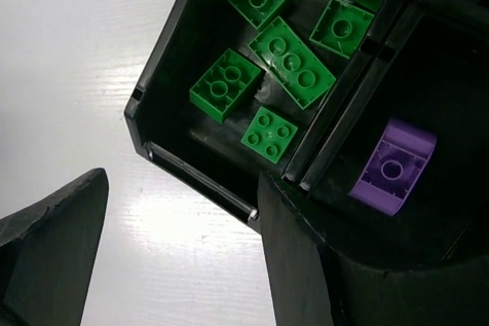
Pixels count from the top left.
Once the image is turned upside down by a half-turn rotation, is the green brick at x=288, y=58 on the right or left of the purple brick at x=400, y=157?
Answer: right
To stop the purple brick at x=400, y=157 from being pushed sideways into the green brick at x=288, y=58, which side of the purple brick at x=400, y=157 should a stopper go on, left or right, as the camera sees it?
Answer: left
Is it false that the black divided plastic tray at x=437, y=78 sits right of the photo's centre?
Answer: no
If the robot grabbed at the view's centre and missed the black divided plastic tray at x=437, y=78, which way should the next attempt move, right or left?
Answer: right
